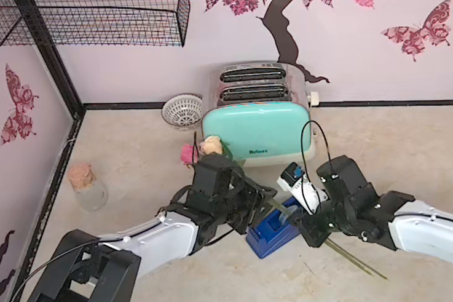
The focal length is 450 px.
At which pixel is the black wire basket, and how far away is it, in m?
(23, 8), 0.980 m
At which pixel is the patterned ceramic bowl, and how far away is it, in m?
(183, 110), 1.189 m
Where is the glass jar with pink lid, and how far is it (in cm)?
(91, 195), 98.4 cm
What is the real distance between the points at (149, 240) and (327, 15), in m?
0.74
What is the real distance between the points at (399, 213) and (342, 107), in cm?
63.9
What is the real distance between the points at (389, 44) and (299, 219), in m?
0.60
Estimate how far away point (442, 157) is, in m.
1.12
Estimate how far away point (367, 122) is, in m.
1.20
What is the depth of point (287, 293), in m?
0.90
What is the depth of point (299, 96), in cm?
102.4
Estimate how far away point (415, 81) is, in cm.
123.2
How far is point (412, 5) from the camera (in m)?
1.06
